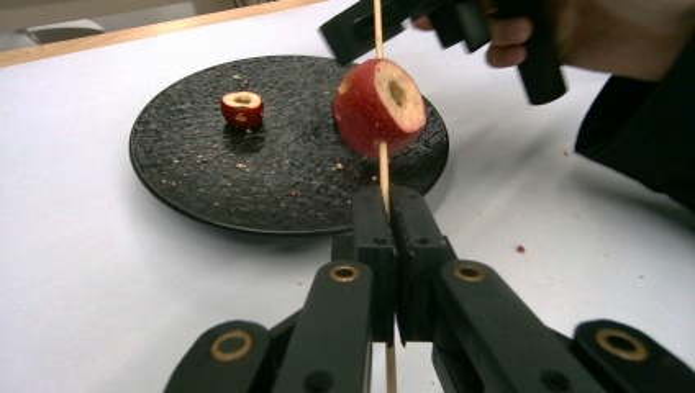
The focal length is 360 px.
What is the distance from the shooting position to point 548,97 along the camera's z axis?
0.24 m

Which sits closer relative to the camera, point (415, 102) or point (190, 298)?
point (415, 102)

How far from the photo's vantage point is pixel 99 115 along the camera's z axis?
10.65 inches

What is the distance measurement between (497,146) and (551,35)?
3.43 inches

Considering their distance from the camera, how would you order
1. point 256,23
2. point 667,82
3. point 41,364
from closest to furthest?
point 41,364 < point 667,82 < point 256,23

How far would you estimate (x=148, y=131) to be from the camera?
22.4 cm

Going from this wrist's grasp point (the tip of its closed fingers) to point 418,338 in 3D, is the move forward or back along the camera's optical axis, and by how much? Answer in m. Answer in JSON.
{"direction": "back", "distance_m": 0.034}

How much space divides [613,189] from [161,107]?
32.5 cm

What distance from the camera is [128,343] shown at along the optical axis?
153 millimetres

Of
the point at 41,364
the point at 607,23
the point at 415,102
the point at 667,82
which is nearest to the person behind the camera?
the point at 415,102

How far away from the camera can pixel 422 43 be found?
429mm

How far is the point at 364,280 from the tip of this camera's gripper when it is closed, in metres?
0.05

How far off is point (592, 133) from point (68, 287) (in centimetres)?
33.1

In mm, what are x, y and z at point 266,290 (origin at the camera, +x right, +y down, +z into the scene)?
(-40, 47, 176)

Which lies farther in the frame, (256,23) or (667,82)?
(256,23)

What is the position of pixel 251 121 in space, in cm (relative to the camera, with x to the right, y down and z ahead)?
(-6.7, -5.2, 24.9)

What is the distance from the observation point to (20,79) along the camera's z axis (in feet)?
0.97

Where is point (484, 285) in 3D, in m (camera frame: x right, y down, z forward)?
(0.025, 0.016, 0.066)

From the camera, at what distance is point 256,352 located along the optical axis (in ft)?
0.18

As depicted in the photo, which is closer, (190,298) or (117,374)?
(117,374)

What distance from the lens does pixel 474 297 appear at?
0.206 ft

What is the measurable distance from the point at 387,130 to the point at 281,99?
0.21 meters

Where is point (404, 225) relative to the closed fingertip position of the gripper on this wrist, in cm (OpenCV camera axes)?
(0.4, -0.1, -2.8)

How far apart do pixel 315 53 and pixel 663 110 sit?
0.976ft

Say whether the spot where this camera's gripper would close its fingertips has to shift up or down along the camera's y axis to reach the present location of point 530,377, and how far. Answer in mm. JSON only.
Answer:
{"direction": "down", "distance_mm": 16}

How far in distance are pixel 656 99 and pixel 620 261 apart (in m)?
0.09

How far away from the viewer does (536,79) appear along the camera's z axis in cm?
23.6
